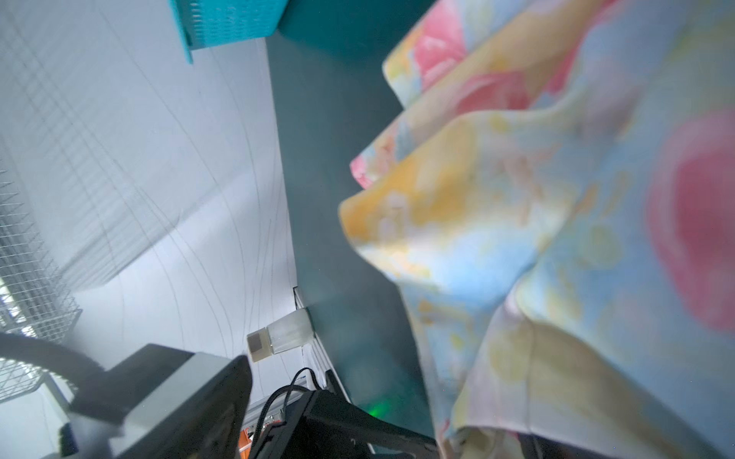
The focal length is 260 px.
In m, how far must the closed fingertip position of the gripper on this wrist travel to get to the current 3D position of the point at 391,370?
0.161

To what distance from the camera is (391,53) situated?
0.484ft

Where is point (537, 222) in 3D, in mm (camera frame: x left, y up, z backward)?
(-54, 0, -87)

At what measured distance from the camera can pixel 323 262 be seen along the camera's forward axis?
354mm

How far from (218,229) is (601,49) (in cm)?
54.7

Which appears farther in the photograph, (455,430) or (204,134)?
(204,134)

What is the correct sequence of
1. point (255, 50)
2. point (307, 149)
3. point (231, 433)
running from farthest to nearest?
1. point (255, 50)
2. point (307, 149)
3. point (231, 433)

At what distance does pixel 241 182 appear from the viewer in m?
0.474

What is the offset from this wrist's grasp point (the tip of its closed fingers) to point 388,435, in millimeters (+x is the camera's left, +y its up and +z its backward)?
(-8, -63, -52)

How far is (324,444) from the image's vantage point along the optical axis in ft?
0.514

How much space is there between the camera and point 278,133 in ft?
1.473

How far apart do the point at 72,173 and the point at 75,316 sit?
0.221m

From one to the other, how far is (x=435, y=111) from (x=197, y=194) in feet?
1.552

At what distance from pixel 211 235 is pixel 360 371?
36.2 cm

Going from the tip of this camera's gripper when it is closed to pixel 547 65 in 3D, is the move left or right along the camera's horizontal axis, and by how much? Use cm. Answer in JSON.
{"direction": "right", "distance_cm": 5.3}

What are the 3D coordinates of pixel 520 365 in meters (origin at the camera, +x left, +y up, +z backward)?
(-0.047, -0.043, -0.084)

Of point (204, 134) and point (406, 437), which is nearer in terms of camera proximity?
point (406, 437)

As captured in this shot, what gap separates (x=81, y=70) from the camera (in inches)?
13.56

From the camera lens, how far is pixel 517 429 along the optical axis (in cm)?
8.4

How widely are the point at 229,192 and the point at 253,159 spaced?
0.236 feet

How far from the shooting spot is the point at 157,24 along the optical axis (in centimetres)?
36.4

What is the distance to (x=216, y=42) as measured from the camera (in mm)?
299

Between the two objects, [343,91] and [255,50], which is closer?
[343,91]

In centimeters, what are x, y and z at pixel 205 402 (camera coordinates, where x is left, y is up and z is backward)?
(4.7, -4.6, -7.0)

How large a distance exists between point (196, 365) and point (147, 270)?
1.617 ft

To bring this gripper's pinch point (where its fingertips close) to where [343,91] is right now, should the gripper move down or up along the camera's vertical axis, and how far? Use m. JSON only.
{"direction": "up", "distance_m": 0.151}

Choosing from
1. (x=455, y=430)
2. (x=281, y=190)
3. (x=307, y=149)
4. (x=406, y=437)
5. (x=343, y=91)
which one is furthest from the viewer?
(x=281, y=190)
